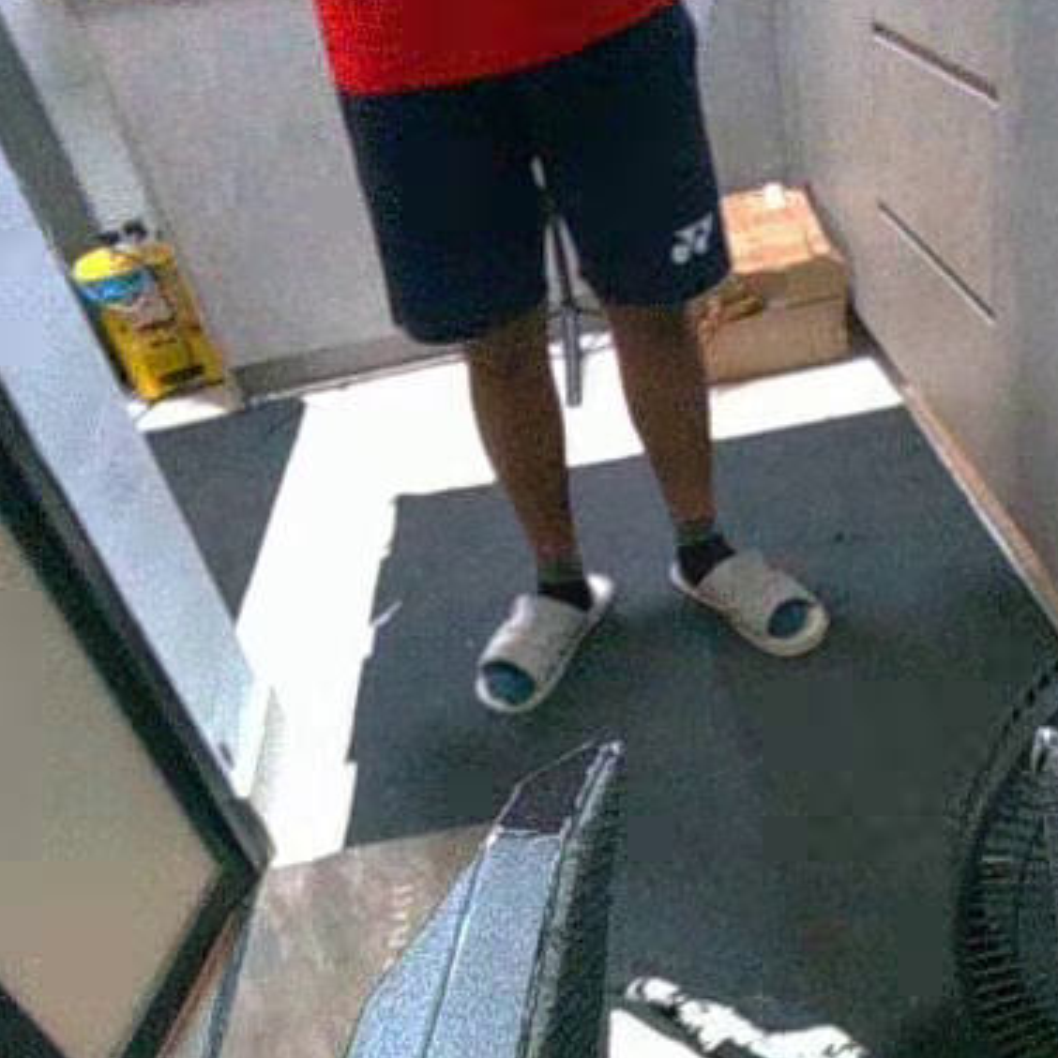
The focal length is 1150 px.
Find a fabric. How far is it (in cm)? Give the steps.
Location: (406, 23)
Edge pixels: (322, 28), (620, 28)
Apparent size = 620 - 322 = 298 px
Physical size ≈ 25.8 cm
Depth = focal length × physical size / apparent size = 1150 × 25.8 / 298 = 99.6 cm
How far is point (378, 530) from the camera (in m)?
1.577
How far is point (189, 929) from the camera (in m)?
1.060
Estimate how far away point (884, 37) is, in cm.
139.5
